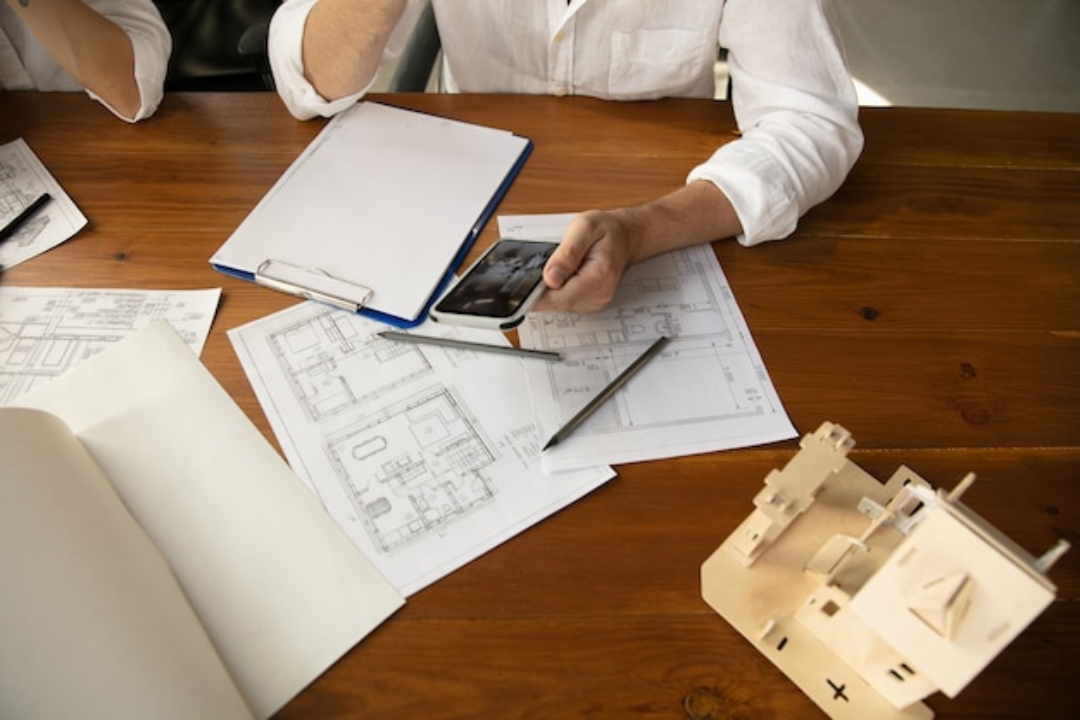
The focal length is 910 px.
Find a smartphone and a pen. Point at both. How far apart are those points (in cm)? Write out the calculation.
Smartphone: pixel (497, 287), depth ≈ 82.0 cm
Pen: pixel (468, 346), depth ≈ 84.0 cm
Difference in the image plane ≈ 6.0 cm
Depth difference = 84.0 - 82.0 = 2.0 cm
Distance = sqrt(difference in the image plane^2 + depth difference^2) = sqrt(6.0^2 + 2.0^2) = 6.3 cm
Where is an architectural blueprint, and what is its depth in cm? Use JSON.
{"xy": [406, 437], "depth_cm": 78.7}
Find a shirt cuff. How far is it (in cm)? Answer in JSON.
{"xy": [753, 190], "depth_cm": 91.9}
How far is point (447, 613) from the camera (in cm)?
69.6
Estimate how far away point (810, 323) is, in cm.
87.5
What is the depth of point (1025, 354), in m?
0.862
